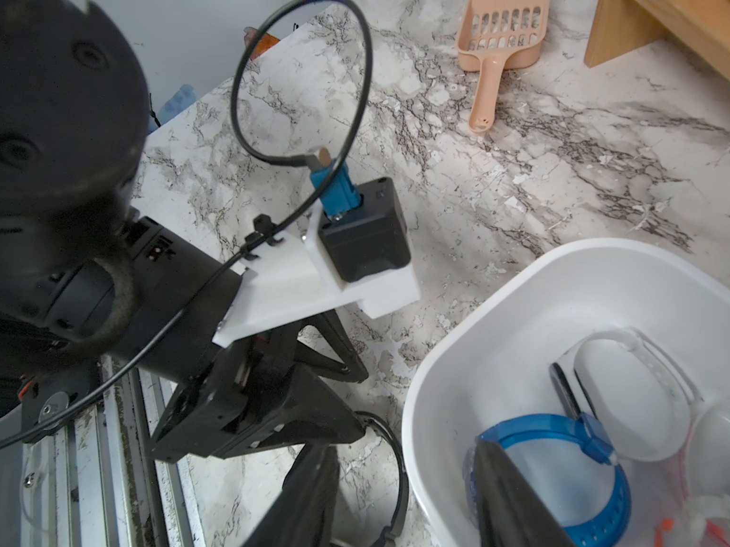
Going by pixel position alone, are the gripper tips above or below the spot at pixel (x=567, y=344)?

Below

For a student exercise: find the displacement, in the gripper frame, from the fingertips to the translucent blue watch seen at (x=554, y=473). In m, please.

Right by 0.090 m / down by 0.085 m / forward by 0.056 m

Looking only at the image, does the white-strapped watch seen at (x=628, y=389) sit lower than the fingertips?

No

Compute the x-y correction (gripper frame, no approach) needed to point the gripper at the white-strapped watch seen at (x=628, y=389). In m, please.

Right by 0.135 m / down by 0.048 m

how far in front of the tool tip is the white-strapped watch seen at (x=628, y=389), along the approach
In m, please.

0.079 m

